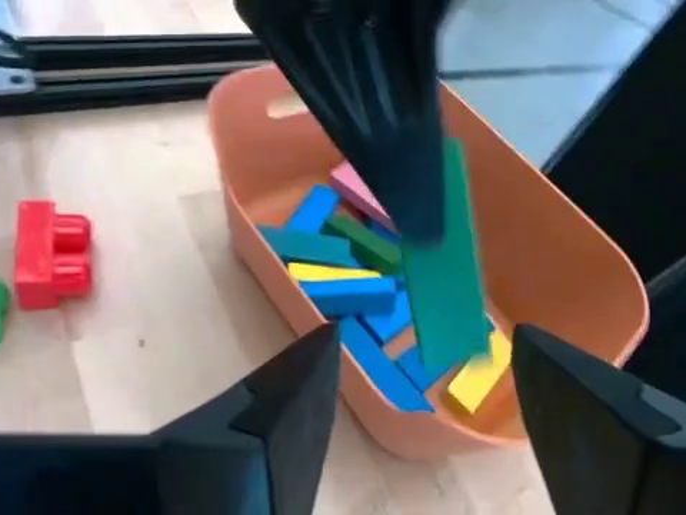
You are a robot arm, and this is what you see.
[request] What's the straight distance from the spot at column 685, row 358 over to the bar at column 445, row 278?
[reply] Estimated: 142 cm.
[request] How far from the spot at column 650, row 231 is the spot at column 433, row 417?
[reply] About 125 cm.
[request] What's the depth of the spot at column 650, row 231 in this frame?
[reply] That's 117 cm.
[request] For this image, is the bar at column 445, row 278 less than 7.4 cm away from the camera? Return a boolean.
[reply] False
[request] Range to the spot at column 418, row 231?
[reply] Looks like 14 cm.
